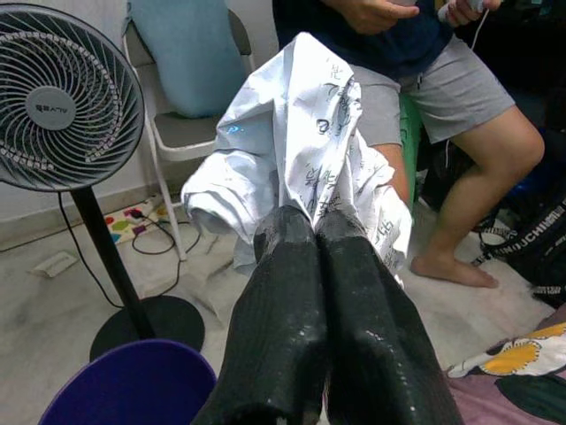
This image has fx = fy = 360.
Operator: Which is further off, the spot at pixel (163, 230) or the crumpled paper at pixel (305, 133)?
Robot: spot at pixel (163, 230)
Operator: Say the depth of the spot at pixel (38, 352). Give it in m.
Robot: 0.925
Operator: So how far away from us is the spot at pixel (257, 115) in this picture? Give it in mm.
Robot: 122
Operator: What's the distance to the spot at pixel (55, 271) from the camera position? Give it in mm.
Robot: 1151
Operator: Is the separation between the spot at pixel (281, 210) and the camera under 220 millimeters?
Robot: Yep.
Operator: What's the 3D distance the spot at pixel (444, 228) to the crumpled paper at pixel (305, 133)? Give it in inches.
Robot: 37.9
